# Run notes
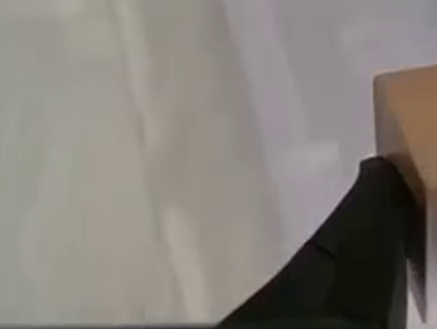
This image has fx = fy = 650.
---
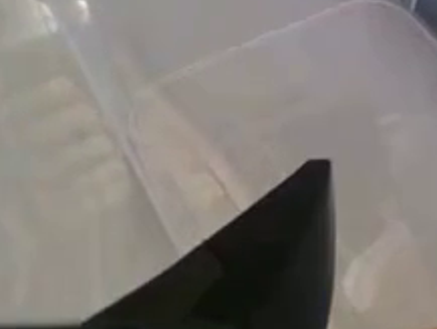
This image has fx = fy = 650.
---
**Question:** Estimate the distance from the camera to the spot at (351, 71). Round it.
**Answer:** 0.24 m.

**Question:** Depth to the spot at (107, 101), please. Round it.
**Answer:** 0.25 m.

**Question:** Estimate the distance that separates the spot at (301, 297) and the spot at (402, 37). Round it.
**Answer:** 0.19 m.

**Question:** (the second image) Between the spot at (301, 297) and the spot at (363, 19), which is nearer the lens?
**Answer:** The spot at (301, 297).

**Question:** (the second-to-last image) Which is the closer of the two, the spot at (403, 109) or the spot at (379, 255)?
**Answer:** The spot at (379, 255).

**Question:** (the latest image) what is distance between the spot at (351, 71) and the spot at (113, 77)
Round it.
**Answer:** 0.09 m.

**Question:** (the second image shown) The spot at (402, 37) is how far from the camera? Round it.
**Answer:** 0.25 m.

